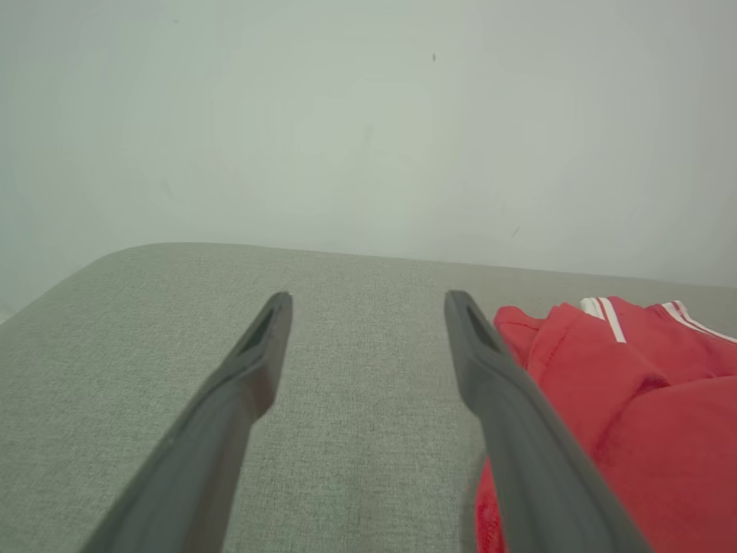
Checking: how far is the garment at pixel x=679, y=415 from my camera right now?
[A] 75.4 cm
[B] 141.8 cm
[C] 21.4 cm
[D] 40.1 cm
C
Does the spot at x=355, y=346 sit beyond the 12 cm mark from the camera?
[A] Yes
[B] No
A
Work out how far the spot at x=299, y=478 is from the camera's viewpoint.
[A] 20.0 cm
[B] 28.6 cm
A
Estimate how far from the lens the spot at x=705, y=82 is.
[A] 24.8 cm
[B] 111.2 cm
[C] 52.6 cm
C
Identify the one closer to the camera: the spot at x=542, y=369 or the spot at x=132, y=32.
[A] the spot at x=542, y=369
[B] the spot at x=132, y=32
A
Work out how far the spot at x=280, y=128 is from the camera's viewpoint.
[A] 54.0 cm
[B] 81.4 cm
A
